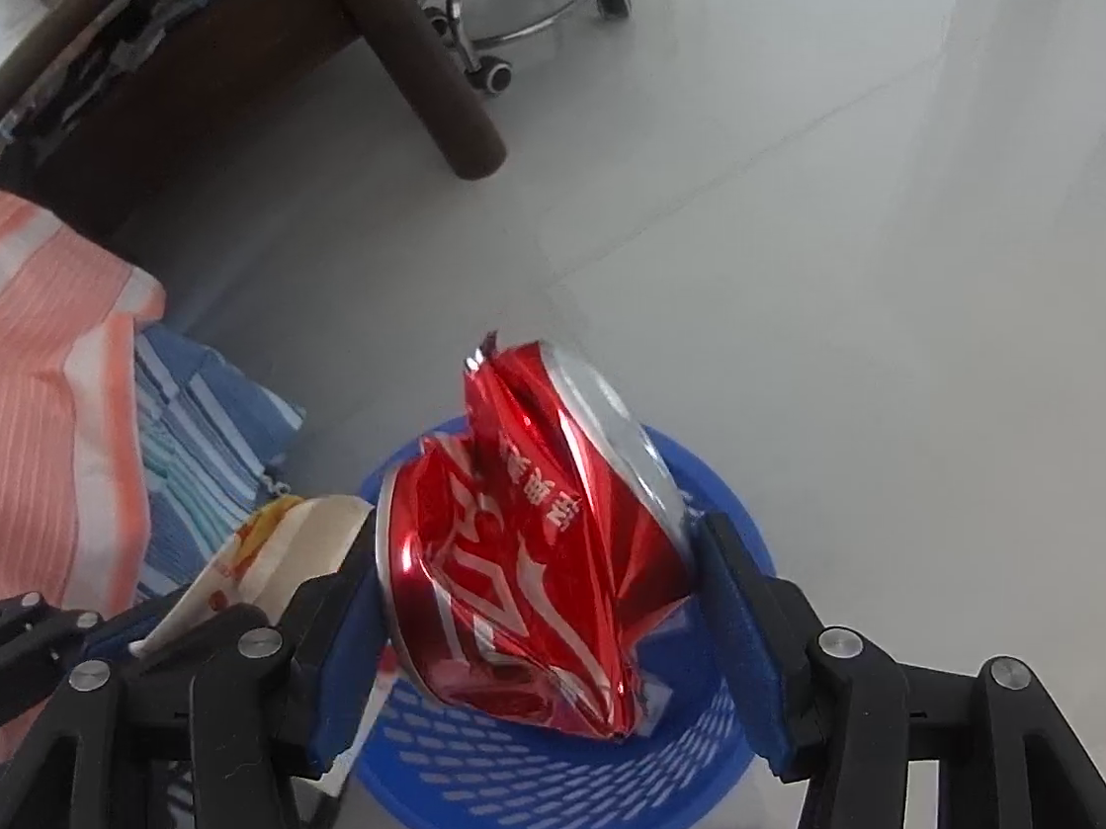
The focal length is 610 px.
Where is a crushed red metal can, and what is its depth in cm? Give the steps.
Pixel: (531, 540)
Opposite edges: (382, 490), (690, 577)
Size in pixels = √((690 - 382)² + (577 - 490)²) = 320 px
Physical size ≈ 5.7 cm
Depth = focal length · physical size / size in pixels = 610 · 5.7 / 320 = 10.9 cm
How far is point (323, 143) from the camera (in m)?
0.854
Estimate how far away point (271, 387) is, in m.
0.695
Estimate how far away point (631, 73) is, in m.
0.746
